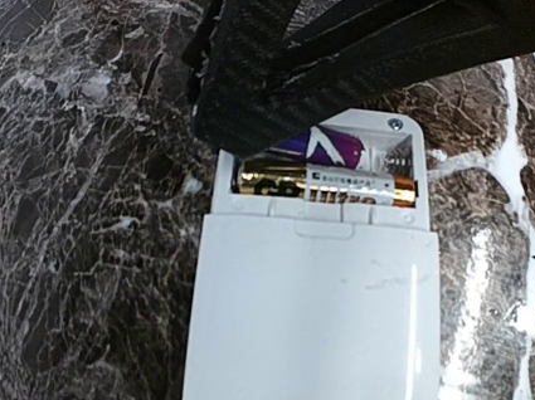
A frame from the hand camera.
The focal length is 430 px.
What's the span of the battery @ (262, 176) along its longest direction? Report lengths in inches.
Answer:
approx. 1.7 in
